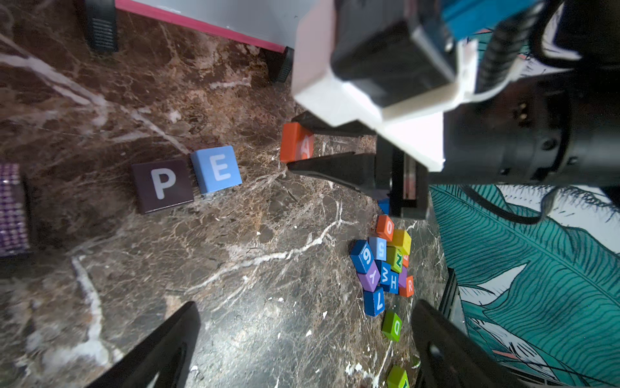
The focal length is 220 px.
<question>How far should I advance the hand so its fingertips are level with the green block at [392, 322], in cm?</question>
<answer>I'd say 14 centimeters.</answer>
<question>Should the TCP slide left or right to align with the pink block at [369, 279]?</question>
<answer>My answer: right.</answer>
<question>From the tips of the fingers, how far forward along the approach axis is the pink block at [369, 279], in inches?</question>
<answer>Looks like 6 inches.</answer>
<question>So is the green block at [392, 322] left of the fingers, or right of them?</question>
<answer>That's right.</answer>
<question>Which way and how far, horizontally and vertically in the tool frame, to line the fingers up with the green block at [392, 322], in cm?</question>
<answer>Move the gripper 13 centimeters to the right and 23 centimeters down.</answer>
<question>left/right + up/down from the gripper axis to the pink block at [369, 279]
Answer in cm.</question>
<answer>To center the pink block at [369, 279] on the tool axis, the gripper moves 9 centimeters to the right and 15 centimeters down.</answer>
